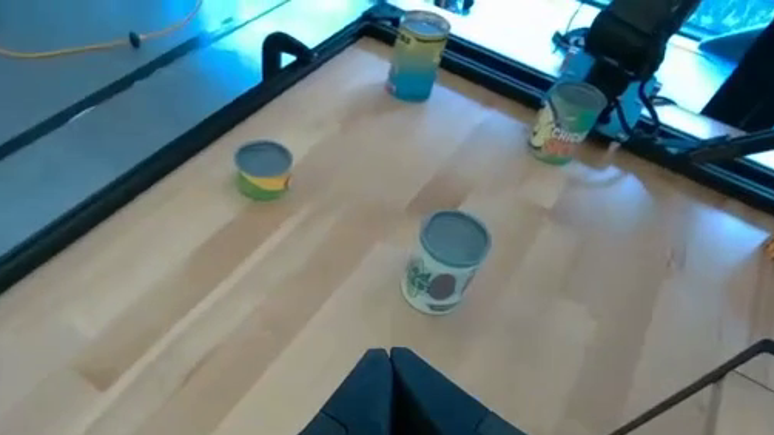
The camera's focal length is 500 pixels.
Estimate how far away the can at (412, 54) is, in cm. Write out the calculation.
Actual size: about 6.2 cm
Opposite edges: (394, 49), (438, 62)
Size in pixels = sqrt((438 - 394)^2 + (62 - 49)^2) = 46 px
Depth = focal length * actual size / size in pixels = 500 * 6.2 / 46 = 67.4 cm
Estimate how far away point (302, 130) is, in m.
0.646
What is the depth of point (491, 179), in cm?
62.7
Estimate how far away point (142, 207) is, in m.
0.538
